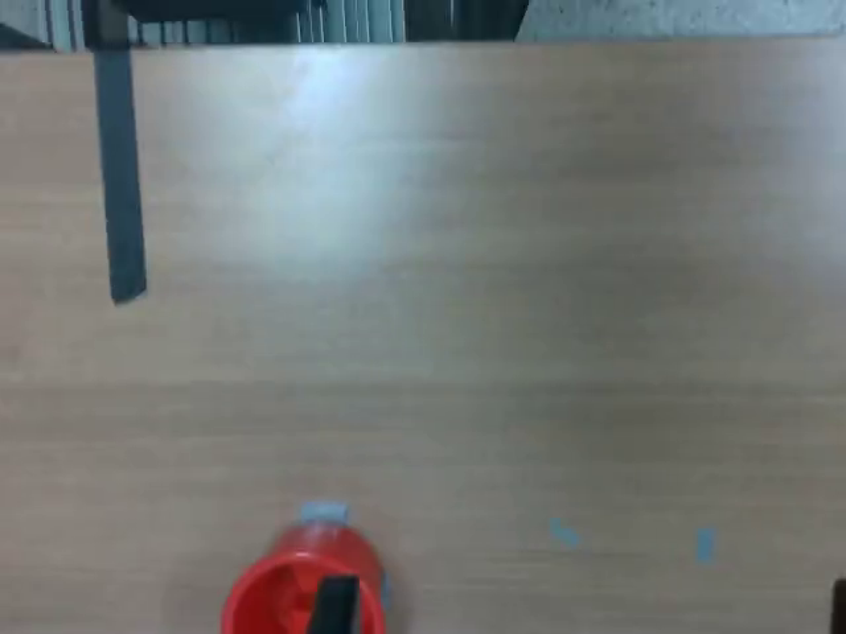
- Should a planner that only sees the left half of the picture be able to grasp the dark strip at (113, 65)?
- yes
- Suppose the dark strip gets towed away from the red cup. Which side of the dark strip is at the front, left or right?
- left
